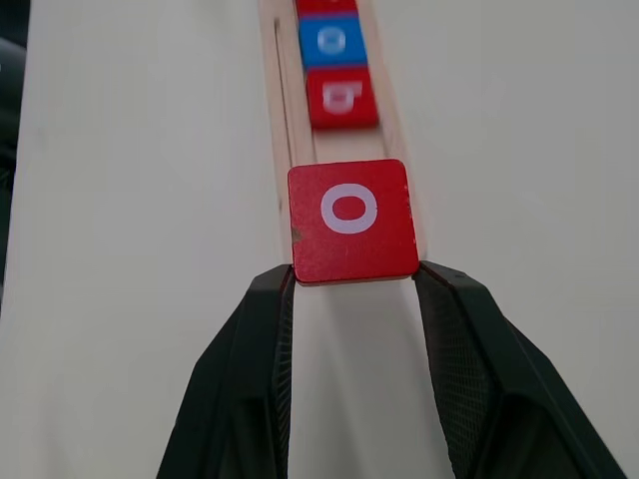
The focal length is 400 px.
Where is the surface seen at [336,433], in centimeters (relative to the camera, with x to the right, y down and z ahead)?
(0.9, 7.6, 15.4)

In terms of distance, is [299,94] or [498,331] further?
[299,94]

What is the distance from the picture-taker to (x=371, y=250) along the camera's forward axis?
9.7 cm

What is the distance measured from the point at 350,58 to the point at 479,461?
0.513 ft

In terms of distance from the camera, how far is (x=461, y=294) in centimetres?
7.5

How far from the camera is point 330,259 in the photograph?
0.097 metres

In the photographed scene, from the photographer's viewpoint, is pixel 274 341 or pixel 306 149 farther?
pixel 306 149

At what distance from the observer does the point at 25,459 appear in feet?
0.492

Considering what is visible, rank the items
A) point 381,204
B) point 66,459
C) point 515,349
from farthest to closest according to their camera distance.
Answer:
1. point 66,459
2. point 381,204
3. point 515,349

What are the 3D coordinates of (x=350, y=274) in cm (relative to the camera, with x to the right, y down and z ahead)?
(0.9, 0.9, 9.5)

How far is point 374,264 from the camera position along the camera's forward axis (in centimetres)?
9.6

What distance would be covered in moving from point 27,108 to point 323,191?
0.187 m

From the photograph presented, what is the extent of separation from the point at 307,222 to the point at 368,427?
99 mm

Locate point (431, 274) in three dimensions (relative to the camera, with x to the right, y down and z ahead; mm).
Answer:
(27, 8, 90)

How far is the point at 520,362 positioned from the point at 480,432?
0.043ft

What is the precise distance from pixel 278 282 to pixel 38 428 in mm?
137

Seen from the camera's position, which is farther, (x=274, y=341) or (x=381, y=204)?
(x=381, y=204)

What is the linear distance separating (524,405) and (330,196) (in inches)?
2.46

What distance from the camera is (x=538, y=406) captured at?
58 millimetres

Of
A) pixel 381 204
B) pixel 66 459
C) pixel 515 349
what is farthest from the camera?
pixel 66 459

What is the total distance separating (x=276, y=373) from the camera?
0.208 ft

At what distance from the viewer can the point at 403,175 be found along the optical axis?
10.3 centimetres

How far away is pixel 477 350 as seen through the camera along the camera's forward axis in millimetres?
64
